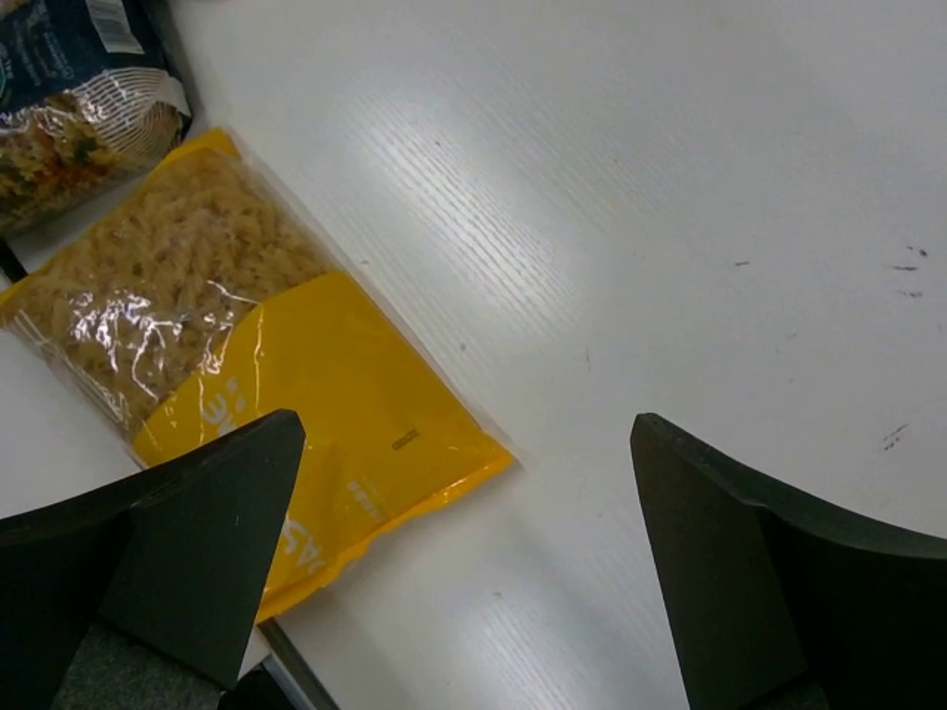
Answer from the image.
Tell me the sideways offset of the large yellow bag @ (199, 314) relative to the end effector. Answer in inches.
5.9 inches to the left.
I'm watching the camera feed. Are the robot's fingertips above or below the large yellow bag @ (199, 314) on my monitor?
Below.
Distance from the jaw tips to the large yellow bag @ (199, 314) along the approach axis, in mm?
Roughly 133 millimetres.
